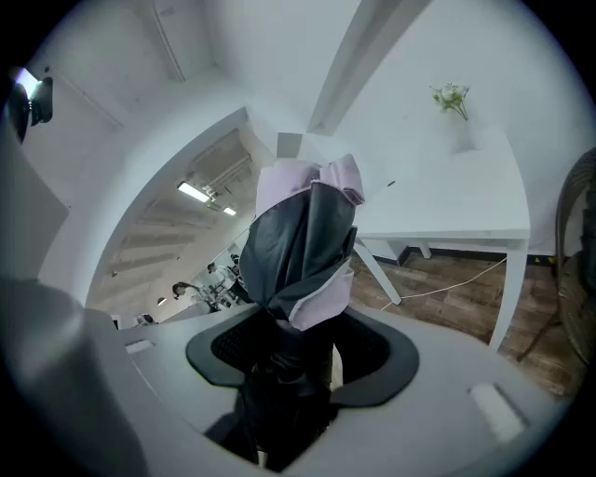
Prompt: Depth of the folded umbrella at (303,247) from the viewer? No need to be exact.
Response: 8 centimetres

